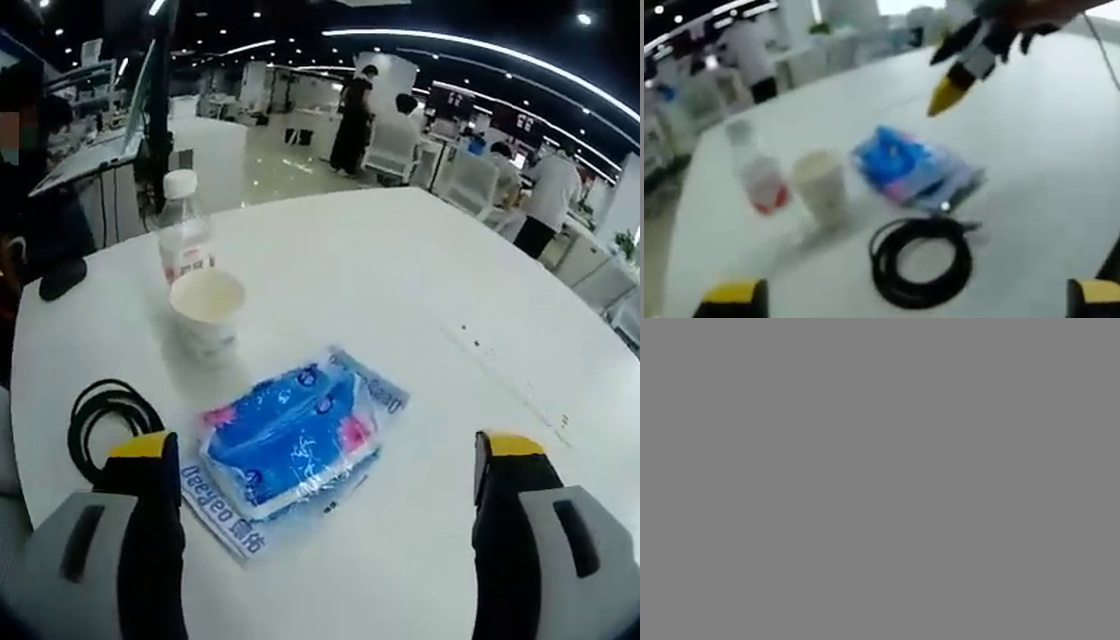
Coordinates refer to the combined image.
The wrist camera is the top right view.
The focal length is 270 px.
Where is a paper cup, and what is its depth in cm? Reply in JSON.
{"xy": [820, 187], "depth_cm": 30.0}
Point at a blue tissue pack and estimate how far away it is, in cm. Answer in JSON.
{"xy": [914, 167], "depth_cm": 35.4}
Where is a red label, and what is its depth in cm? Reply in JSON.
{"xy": [781, 197], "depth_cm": 28.2}
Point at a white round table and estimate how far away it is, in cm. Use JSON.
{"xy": [1056, 152], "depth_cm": 40.7}
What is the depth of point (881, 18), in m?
2.437
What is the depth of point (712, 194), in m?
0.451
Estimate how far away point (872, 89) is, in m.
0.828
